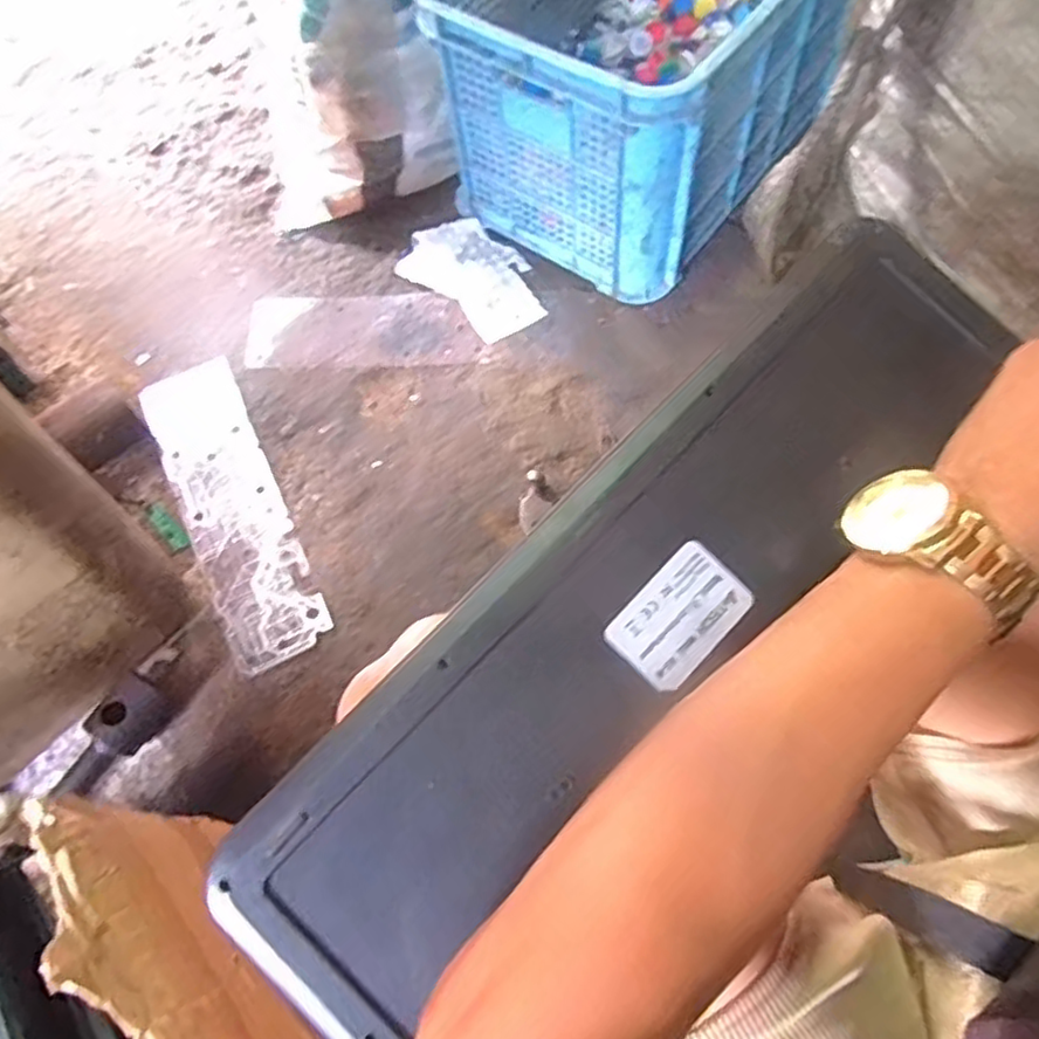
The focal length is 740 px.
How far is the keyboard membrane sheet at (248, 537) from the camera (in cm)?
87.0
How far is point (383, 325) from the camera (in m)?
0.988
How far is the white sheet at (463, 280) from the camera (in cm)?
99.1
